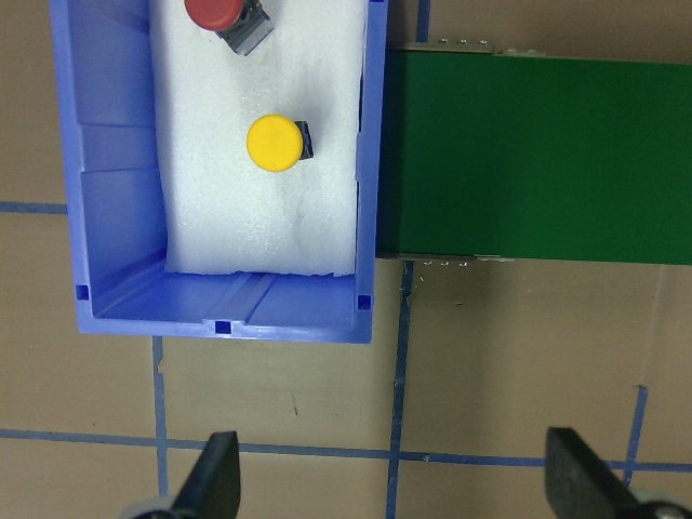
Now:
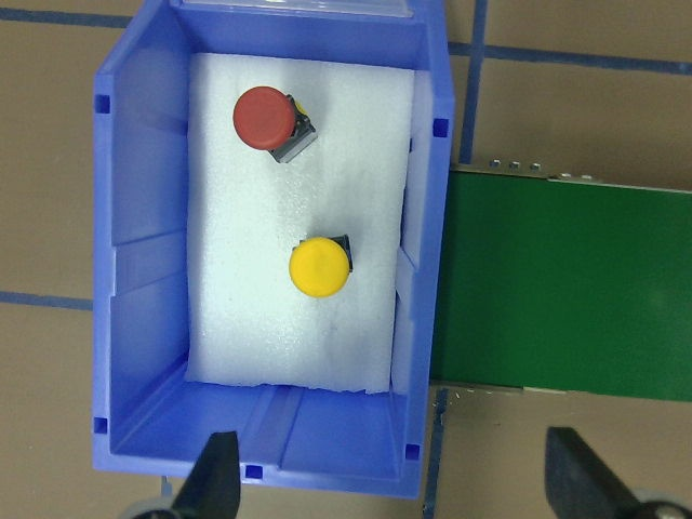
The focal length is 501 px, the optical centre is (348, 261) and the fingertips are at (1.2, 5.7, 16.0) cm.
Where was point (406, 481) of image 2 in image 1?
[359, 328]
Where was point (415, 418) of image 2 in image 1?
[366, 272]
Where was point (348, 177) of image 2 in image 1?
[306, 67]
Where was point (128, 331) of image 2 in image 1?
[101, 210]
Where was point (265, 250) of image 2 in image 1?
[231, 143]
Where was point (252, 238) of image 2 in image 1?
[218, 132]
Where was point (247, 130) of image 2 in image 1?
[198, 12]
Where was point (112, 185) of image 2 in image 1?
[74, 65]
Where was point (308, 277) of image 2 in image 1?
[264, 151]
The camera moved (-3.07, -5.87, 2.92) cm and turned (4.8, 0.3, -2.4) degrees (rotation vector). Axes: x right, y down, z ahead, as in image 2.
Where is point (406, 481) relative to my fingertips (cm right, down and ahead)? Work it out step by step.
In image 1: (359, 328)
Lens distortion: small
Without the rotation = (359, 328) rotated by (-4.8, -0.3, 2.4) degrees = (353, 372)
Shift in y = 372 − 481 = -109 px
Pixels from centre = 372 − 261 = 111 px
Depth = (focal length × move down − pixels from centre × move ahead) / shift = (501 × (-5.87) − 111 × 2.92) / (-109) = (-2940.87 − 324.12) / (-109) = -3264.99 / (-109) = 30.0 cm
Right of the camera = (x − centre x) × depth / focal length = (406 − 348) × 30.0 / 501 = 3.5 cm
Down from the camera = (y − centre y) × depth / focal length = (481 − 261) × 30.0 / 501 = 13.2 cm
Offset = (right, down, depth) − fingertips = (3.5, 13.2, 30.0) − (1.2, 5.7, 16.0) = (2.3, 7.5, 14.0) cm
Would closing now pinch that exact spot? no
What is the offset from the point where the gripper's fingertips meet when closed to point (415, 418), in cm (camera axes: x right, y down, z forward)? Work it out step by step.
In image 1: (366, 272)
Lens distortion: small
Without the rotation = (366, 272) rotated by (-4.8, -0.3, 2.4) degrees = (362, 315)
Shift in y = 315 − 418 = -103 px
Pixels from centre = 315 − 261 = 54 px
Depth = (focal length × move down − pixels from centre × move ahead) / shift = (501 × (-5.87) − 54 × 2.92) / (-103) = (-2940.87 − 157.68) / (-103) = -3098.55 / (-103) = 30.1 cm
Right of the camera = (x − centre x) × depth / focal length = (415 − 348) × 30.1 / 501 = 4.0 cm
Down from the camera = (y − centre y) × depth / focal length = (418 − 261) × 30.1 / 501 = 9.4 cm
Offset = (right, down, depth) − fingertips = (4.0, 9.4, 30.1) − (1.2, 5.7, 16.0) = (2.8, 3.7, 14.1) cm
Would closing now pinch that exact spot? no
